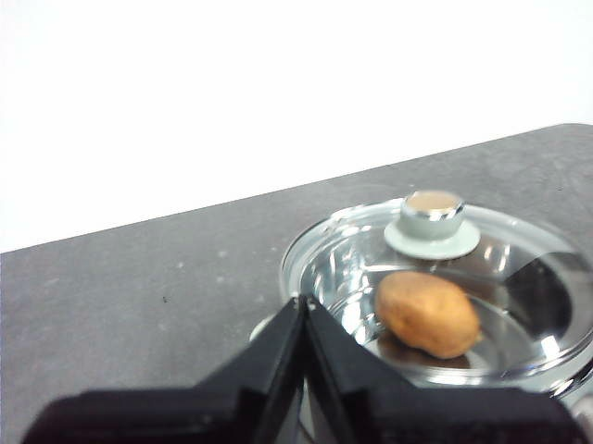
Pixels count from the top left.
<question>Not the length, the width: how wide is the orange-brown oval potato, in centimeters? No need to be exact. Leave out the unit.</question>
<answer>6</answer>
<question>How far are the lid at pixel 525,279 and the orange-brown oval potato at pixel 422,307 from each other, in centimeters? No need to be exact. Leave out the unit.</question>
<answer>9</answer>
<question>Quick one: depth of the lid, in centimeters? No need to be exact. Leave out the unit.</question>
<answer>36</answer>
<question>what is distance of the orange-brown oval potato to the camera
Give it in centimeters. No need to be exact. Leave out the unit.</question>
<answer>35</answer>
